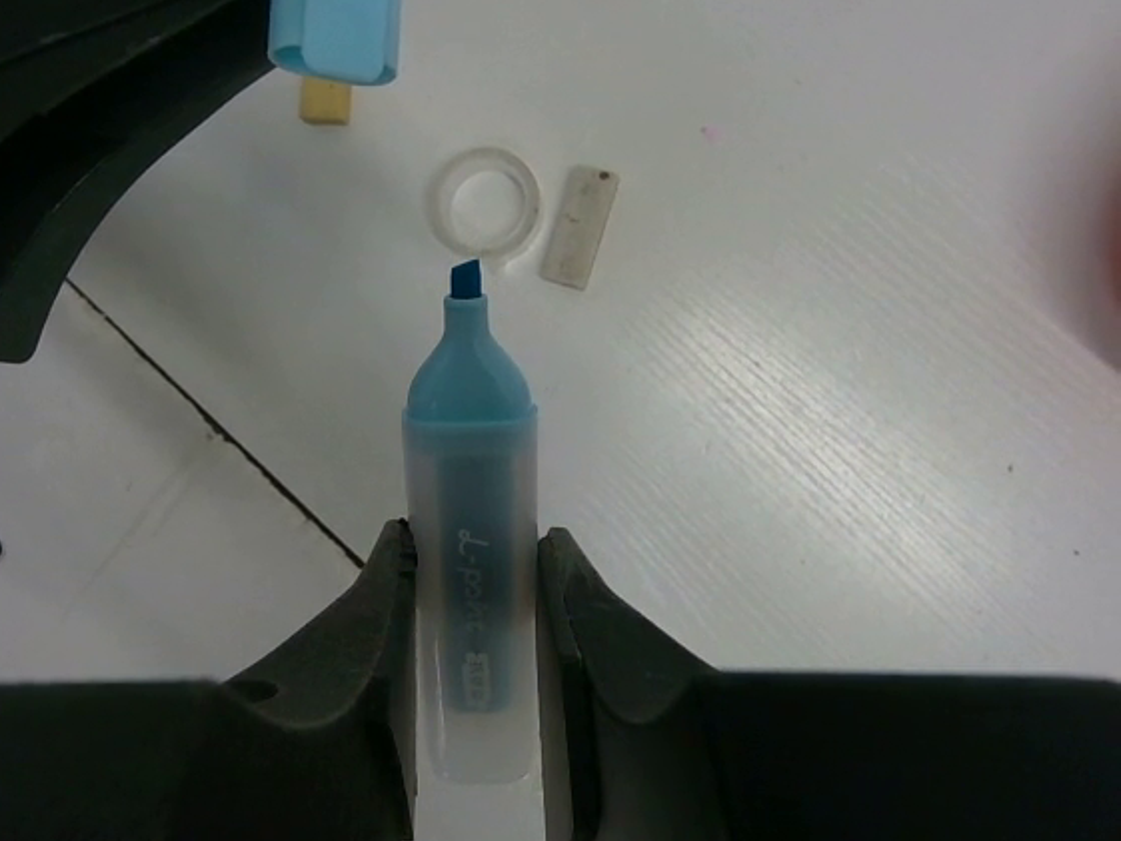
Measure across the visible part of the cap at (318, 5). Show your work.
Real size ~ 2.2 cm
Edges: (270, 3), (397, 10)
Size in pixels = sqrt((397 - 270)**2 + (10 - 3)**2) = 127 px
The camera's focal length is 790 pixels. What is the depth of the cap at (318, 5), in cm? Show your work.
Depth = focal length * real size / size in pixels = 790 * 2.2 / 127 = 13.7 cm
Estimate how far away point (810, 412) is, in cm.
35.3
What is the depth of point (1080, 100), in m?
0.328
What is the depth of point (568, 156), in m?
0.363
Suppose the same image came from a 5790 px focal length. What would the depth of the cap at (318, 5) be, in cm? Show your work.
Depth = focal length * real size / size in pixels = 5790 * 2.2 / 127 = 100.3 cm
